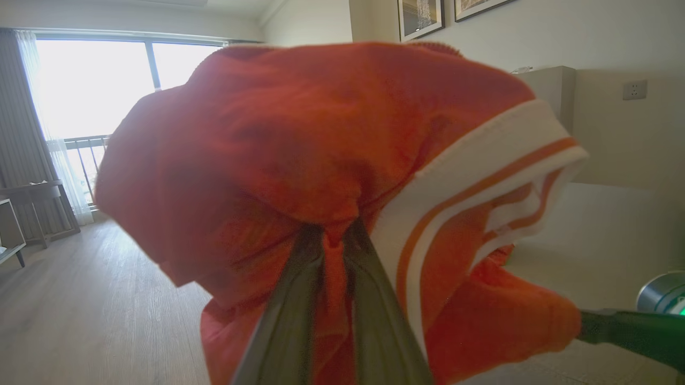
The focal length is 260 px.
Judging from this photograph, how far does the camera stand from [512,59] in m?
1.51

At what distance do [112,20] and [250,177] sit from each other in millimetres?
3607

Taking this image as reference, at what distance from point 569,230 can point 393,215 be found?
76.0 cm

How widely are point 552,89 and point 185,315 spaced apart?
197.9 centimetres

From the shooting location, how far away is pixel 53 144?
241.7 centimetres

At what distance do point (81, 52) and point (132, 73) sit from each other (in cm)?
47.2

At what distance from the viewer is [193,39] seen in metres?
2.84

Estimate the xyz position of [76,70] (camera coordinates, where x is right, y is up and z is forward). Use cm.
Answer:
(-271.1, 117.6, 255.3)

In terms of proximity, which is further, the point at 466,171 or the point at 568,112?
the point at 568,112

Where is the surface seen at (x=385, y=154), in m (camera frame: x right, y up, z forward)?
(0.015, 0.011, 0.091)

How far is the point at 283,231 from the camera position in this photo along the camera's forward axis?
9.3cm

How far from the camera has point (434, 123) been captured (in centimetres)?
9.3

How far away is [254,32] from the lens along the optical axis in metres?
3.03

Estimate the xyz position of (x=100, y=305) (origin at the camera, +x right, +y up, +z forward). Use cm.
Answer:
(-111.3, -56.2, 116.6)

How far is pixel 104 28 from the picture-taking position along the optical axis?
2425 millimetres

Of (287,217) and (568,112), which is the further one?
(568,112)

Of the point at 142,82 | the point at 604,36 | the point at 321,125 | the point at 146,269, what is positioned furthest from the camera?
the point at 142,82

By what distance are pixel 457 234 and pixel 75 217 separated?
11.269 ft

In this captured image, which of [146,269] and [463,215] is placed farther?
[146,269]

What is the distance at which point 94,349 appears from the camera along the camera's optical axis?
0.90 meters

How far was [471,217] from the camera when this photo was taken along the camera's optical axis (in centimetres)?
10.0

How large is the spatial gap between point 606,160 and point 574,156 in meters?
1.76

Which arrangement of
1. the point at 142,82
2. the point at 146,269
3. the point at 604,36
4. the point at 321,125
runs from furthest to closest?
1. the point at 142,82
2. the point at 146,269
3. the point at 604,36
4. the point at 321,125
